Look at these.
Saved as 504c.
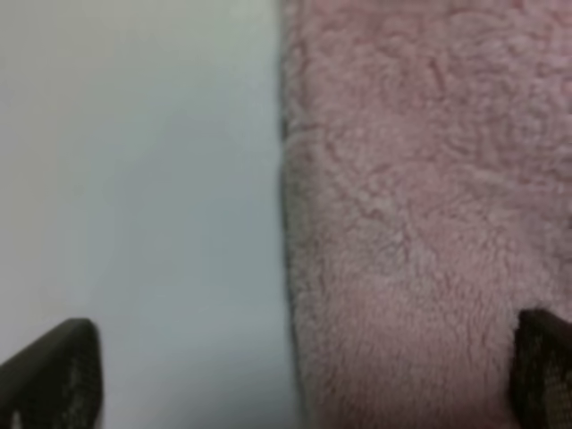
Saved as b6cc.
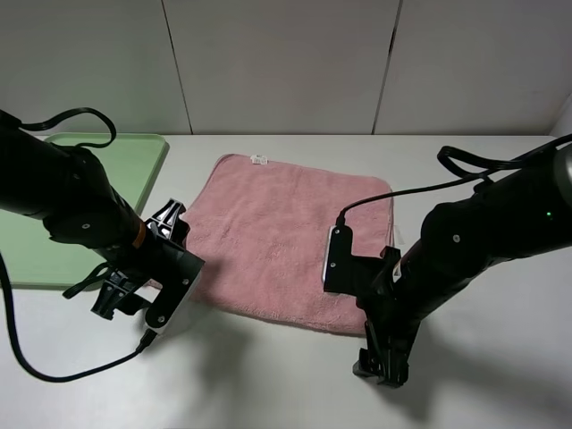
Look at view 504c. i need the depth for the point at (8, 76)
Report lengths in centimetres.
~11.4 centimetres
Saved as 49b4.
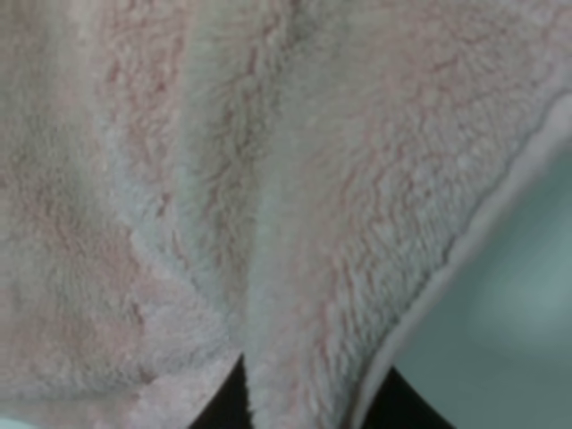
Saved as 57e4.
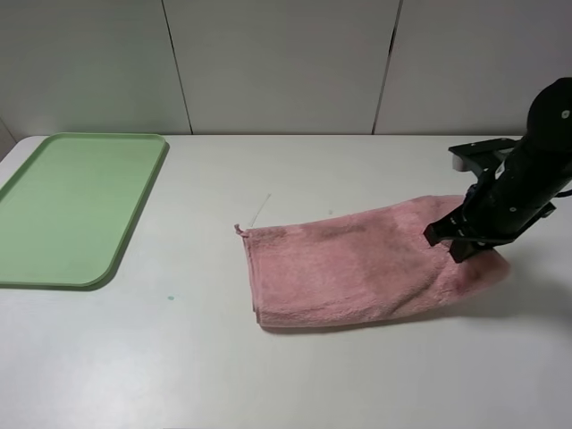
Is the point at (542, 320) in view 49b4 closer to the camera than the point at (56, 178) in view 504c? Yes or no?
No
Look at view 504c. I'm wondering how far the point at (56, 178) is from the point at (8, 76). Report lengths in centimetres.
~2.3 centimetres
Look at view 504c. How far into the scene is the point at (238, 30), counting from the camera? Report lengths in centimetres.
~11.4 centimetres
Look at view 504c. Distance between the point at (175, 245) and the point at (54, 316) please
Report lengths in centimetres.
~3.1 centimetres
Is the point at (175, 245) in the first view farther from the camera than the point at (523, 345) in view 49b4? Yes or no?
No
